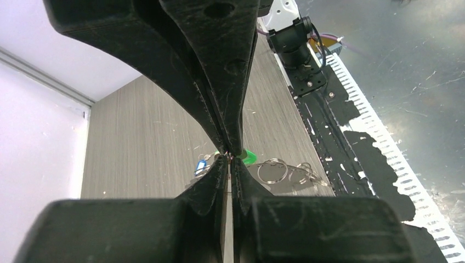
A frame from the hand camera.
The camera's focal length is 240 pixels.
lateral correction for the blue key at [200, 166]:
Left.
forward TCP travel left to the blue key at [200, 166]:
228 millimeters.
